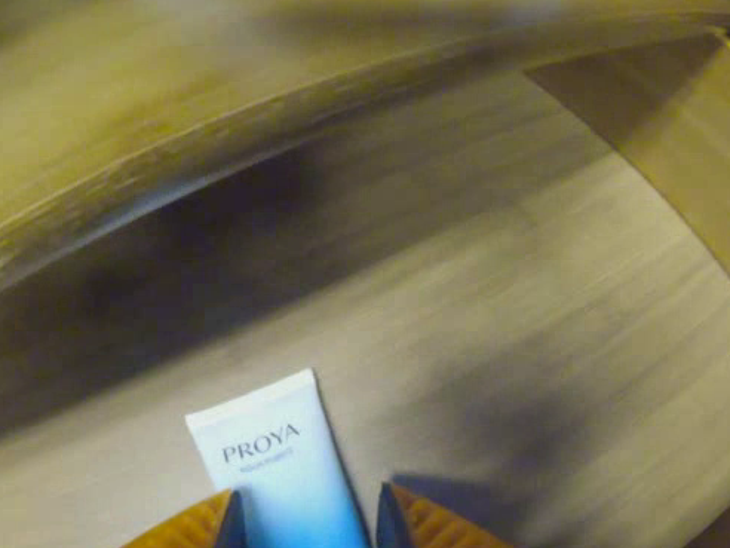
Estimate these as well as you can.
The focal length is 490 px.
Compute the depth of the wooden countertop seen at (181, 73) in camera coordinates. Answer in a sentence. That's 8.9cm.
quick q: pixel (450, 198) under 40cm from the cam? yes
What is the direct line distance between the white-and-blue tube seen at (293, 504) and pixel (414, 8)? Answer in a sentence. It comes to 16.7cm.
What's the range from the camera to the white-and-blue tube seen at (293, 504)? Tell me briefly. Estimated at 14.0cm.
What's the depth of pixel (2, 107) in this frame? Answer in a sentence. The camera is 9.2cm from pixel (2, 107).
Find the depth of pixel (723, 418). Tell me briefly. Approximately 15.6cm.
